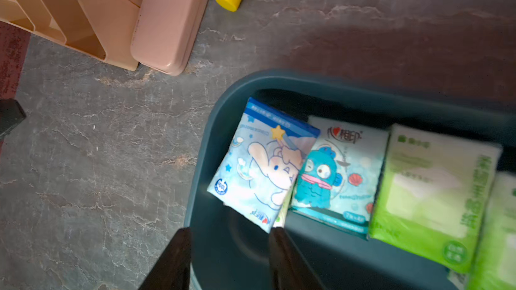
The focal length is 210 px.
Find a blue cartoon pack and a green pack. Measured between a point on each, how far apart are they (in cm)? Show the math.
Blue cartoon pack: at (273, 140), depth ≈ 14.3 cm
Green pack: at (440, 169), depth ≈ 12.9 cm
Offset across the image ≈ 10.0 cm
Depth offset = 14.3 − 12.9 = 1.4 cm
Straight-line distance = √(offset across the image² + depth offset²) = √(10.0² + 1.4²) = 10.1 cm
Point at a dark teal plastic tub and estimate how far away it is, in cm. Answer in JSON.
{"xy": [383, 279], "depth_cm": 16.0}
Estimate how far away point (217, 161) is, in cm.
16.6
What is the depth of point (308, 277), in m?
0.065
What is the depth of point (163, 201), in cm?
25.0
